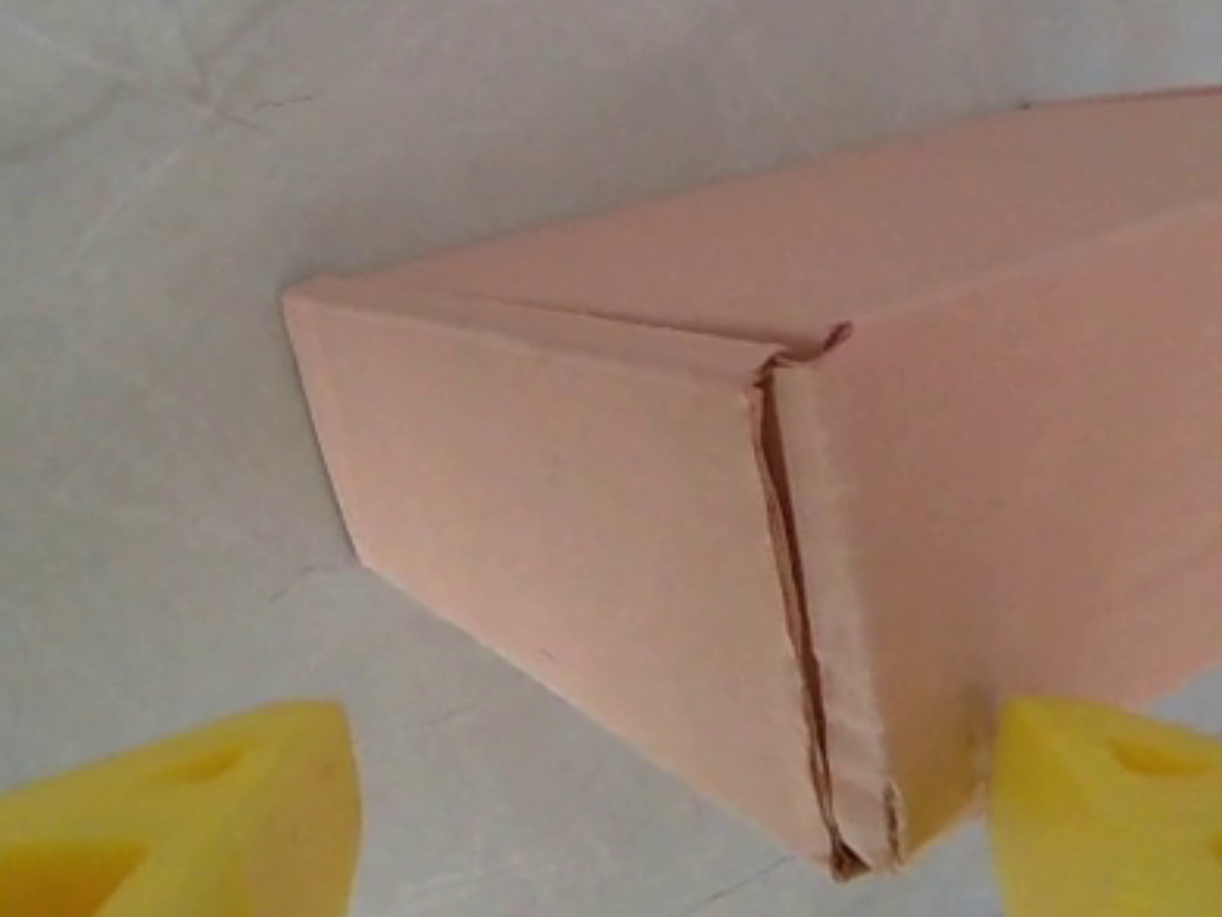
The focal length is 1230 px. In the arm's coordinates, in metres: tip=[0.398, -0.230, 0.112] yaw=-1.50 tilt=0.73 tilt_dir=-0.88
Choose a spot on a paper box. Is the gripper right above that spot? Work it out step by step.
Paper box: pixel (815, 460)
Going straight down, the gripper lands at: (279, 532)
Offset right in the image ~ 0.004 m
Offset up in the image ~ 0.025 m
Image right, in the arm's axes = (cos(yaw), sin(yaw)) = (cos(-1.50), sin(-1.50)) = (0.071, -0.997)
Image up, in the arm's axes = (-sin(yaw), cos(yaw)) = (0.997, 0.071)
Move = offset right * image right + offset up * image up = 0.004 * (0.071, -0.997) + 0.025 * (0.997, 0.071) = (0.025, -0.002) m
Goal = tip + move = (0.398, -0.230) + (0.025, -0.002) = (0.423, -0.232) m
Distance to move = sqrt(0.025**2 + (-0.002)**2) = 0.025 m
Lined up (within 0.02 m)? 0.025 >= 0.02, so no
